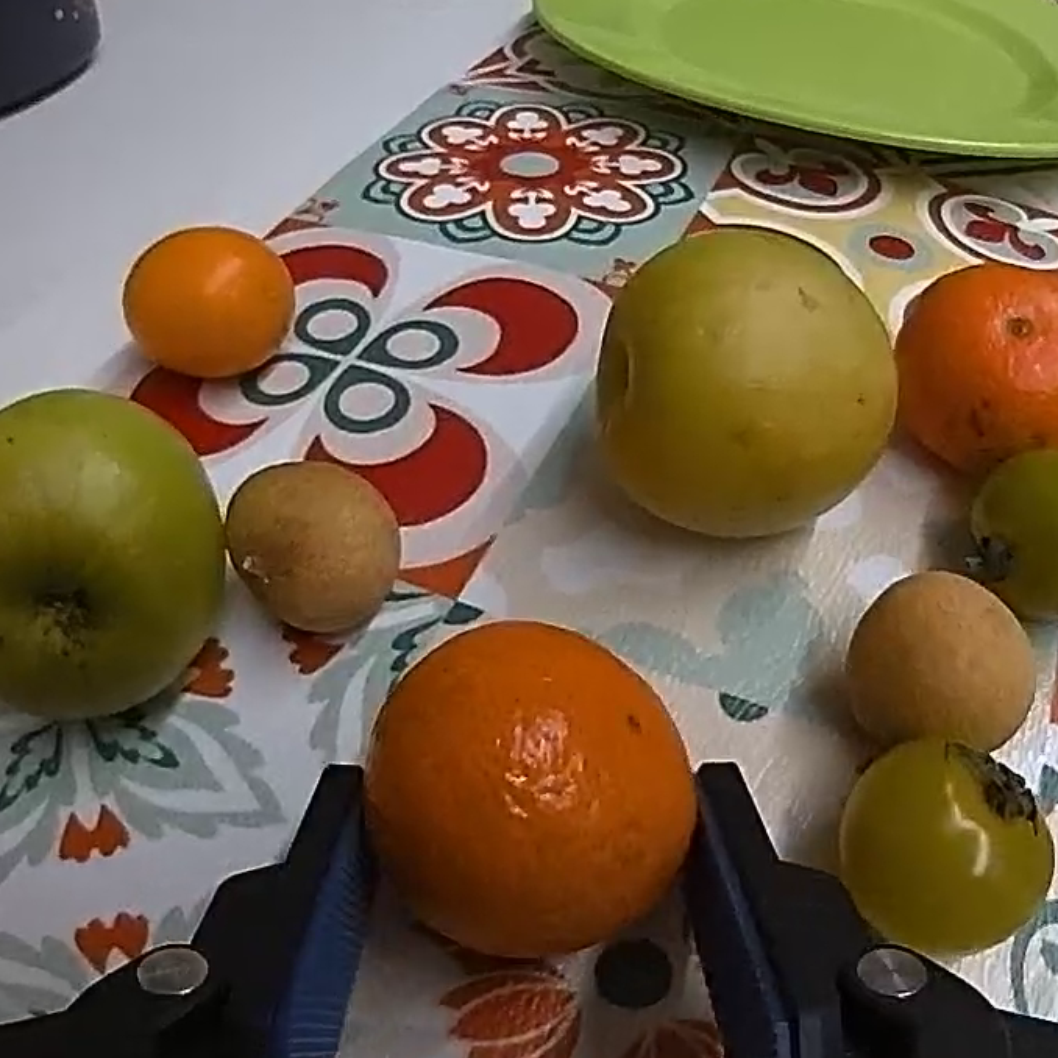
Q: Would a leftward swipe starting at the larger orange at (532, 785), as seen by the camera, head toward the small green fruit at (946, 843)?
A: No.
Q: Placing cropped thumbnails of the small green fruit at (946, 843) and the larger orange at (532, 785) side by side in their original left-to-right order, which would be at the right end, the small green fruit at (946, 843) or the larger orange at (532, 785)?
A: The small green fruit.
